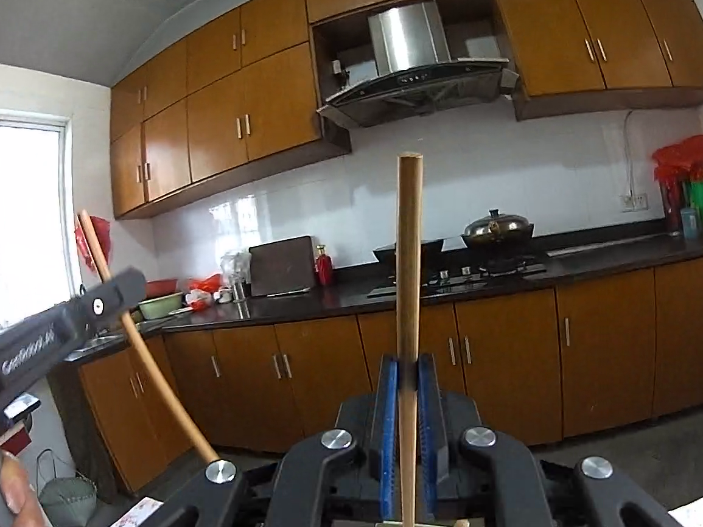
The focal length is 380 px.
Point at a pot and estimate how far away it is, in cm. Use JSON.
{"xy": [494, 230], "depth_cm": 148.3}
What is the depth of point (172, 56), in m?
1.684
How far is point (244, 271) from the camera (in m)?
2.062
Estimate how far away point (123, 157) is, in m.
1.836
